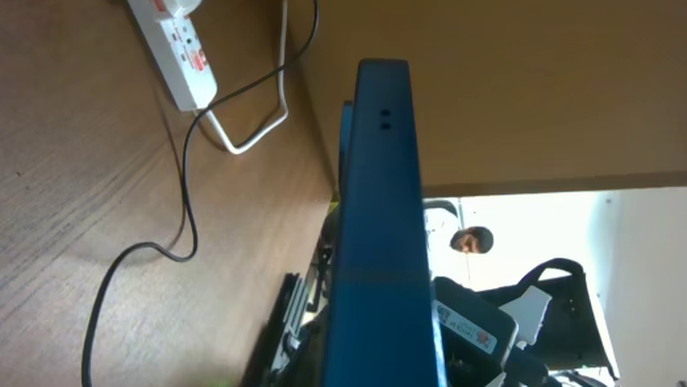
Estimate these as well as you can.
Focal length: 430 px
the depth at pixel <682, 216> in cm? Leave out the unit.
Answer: 260.0
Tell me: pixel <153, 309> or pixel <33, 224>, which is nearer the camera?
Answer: pixel <33, 224>
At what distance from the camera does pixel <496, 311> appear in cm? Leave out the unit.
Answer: 18.2
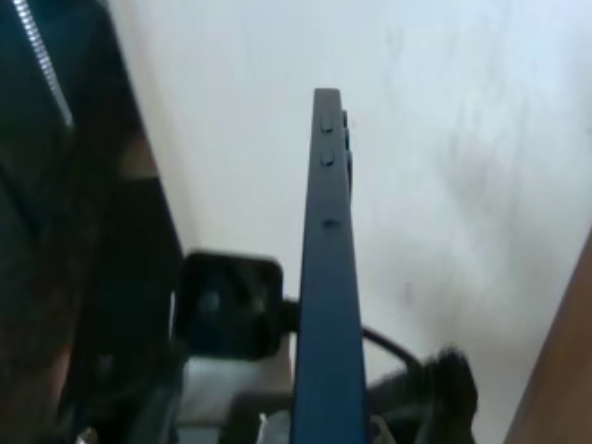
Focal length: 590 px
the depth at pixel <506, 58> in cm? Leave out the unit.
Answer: 41.1
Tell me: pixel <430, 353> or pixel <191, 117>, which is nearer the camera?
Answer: pixel <191, 117>
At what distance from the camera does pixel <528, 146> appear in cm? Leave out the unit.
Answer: 46.7
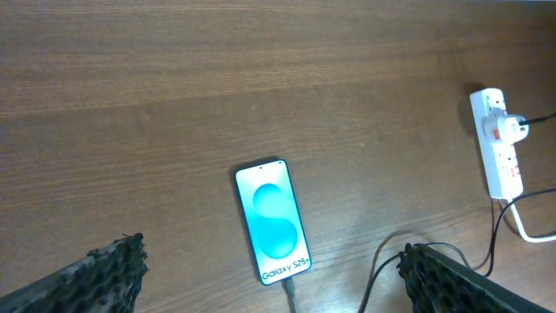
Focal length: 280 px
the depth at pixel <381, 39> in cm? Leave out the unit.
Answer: 49.0
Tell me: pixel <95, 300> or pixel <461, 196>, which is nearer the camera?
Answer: pixel <95, 300>
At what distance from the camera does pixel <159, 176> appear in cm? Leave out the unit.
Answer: 35.2
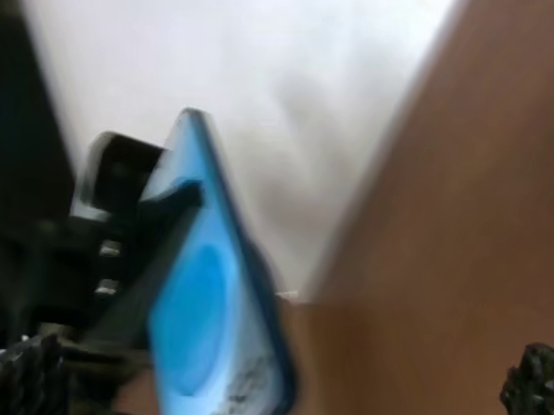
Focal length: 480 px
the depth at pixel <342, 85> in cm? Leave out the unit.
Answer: 52.5
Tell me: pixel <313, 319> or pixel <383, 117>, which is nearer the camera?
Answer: pixel <383, 117>
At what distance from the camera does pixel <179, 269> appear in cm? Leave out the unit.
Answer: 20.1
